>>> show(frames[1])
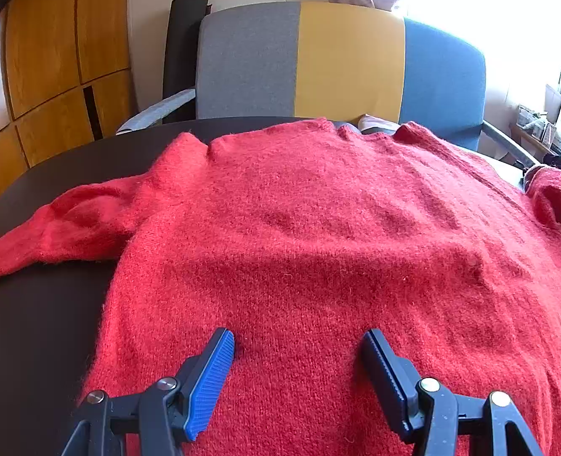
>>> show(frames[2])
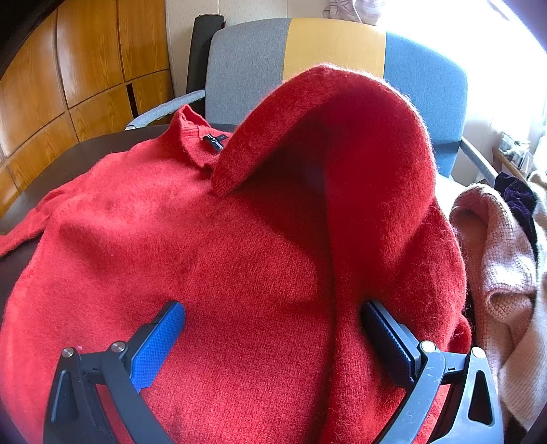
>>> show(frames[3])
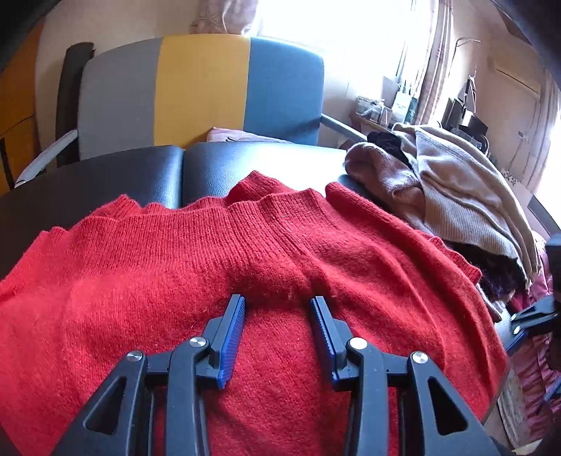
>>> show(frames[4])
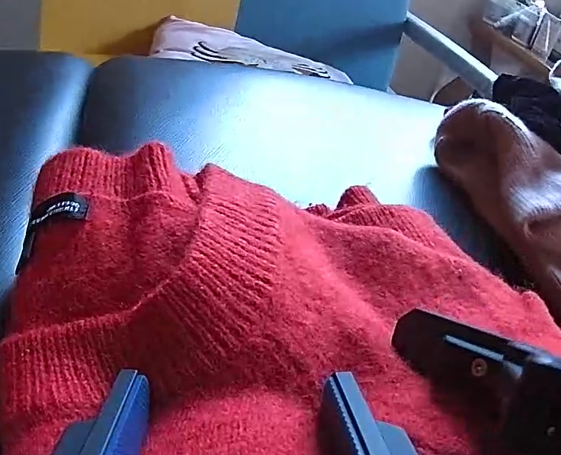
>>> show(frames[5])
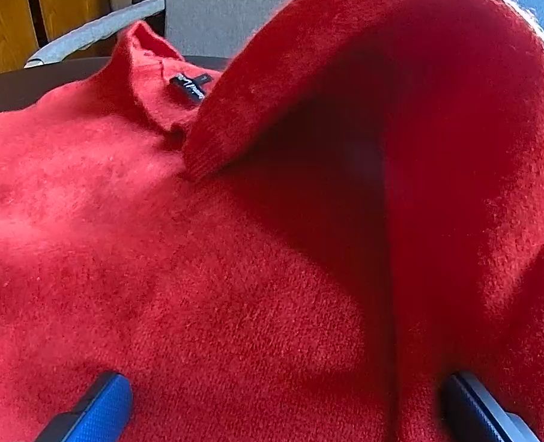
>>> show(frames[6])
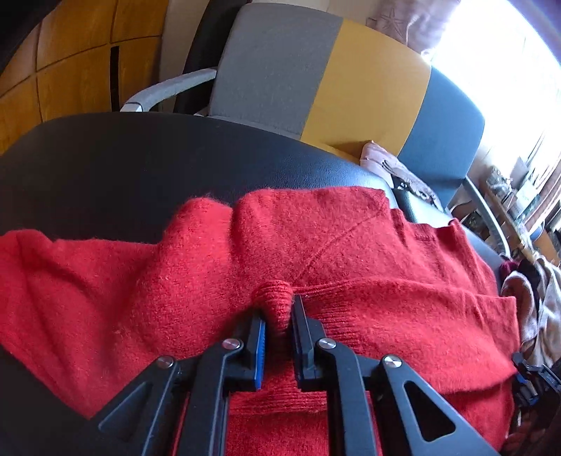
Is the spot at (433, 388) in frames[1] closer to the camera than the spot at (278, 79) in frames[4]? Yes.
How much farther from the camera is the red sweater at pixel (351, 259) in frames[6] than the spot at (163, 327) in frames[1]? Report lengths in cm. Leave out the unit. 3.2
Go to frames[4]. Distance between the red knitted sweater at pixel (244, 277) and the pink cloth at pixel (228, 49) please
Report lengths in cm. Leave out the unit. 63.1
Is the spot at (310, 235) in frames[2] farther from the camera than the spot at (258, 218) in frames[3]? No.
